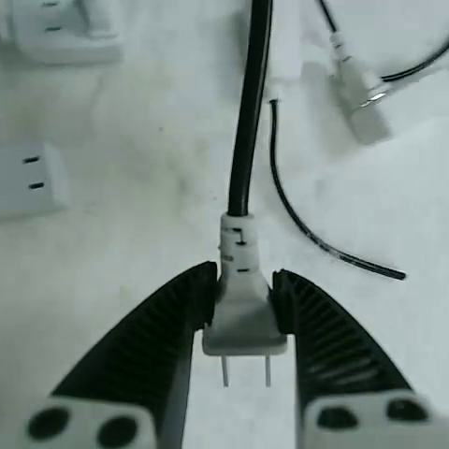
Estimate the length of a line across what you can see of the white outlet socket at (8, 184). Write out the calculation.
Physical span ≈ 3.4 cm
Edge pixels: (3, 146), (13, 218)
Apparent span = √((13 − 3)² + (218 − 146)²) = 73 px
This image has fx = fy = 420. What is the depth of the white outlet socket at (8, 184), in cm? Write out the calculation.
Depth = focal length × physical span / apparent span = 420 × 3.4 / 73 = 19.6 cm
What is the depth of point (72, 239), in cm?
20.5
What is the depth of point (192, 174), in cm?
21.6
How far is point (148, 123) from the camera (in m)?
0.215
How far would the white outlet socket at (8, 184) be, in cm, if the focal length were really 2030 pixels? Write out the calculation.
Depth = focal length × physical span / apparent span = 2030 × 3.4 / 73 = 94.5 cm
